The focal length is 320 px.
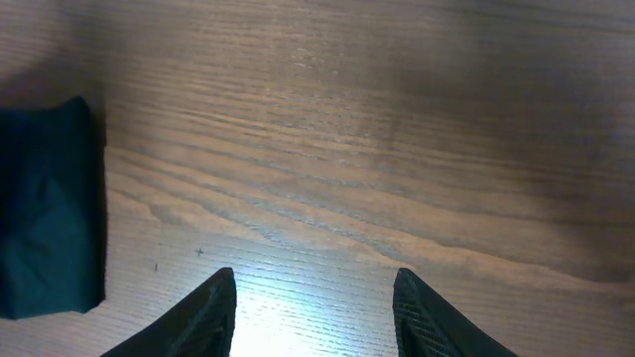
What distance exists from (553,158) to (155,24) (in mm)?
329

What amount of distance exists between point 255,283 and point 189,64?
0.602 ft

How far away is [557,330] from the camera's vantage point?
0.715 ft

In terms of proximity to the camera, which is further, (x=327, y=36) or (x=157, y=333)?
(x=327, y=36)

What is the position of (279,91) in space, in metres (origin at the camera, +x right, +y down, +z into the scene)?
(-0.028, -0.067, 0.254)

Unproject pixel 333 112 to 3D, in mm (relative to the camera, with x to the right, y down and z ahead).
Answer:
(15, -49, 248)

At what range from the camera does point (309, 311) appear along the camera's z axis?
237mm

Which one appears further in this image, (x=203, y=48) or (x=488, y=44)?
(x=203, y=48)

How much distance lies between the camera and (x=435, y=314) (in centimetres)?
6.7

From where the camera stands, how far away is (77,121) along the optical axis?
0.256m

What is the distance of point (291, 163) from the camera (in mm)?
248

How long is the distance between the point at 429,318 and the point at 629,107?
0.264 m

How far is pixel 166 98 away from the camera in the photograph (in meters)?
0.264

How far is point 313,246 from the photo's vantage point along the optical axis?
0.791 feet

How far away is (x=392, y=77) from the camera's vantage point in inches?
9.65

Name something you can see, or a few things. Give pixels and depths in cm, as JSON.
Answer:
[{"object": "dark garment", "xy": [45, 233], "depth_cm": 25.5}]

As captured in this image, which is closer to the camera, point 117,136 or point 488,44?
point 488,44

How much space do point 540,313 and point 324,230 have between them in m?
0.159
